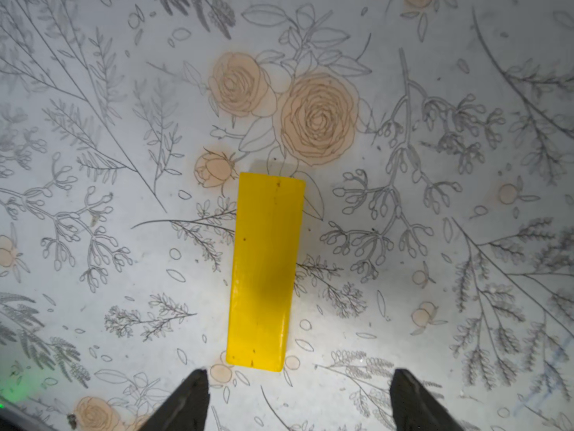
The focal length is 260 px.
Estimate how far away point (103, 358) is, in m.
0.16
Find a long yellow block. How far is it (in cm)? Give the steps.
Position in the image: (270, 197)
Opposite edges: (254, 367), (273, 176)
Size in pixels = √((273 - 254)² + (367 - 176)²) = 192 px
Real size ≈ 8.9 cm
Depth = focal length × real size / size in pixels = 260 × 8.9 / 192 = 12.1 cm
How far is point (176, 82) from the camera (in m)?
0.13
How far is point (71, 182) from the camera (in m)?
0.14
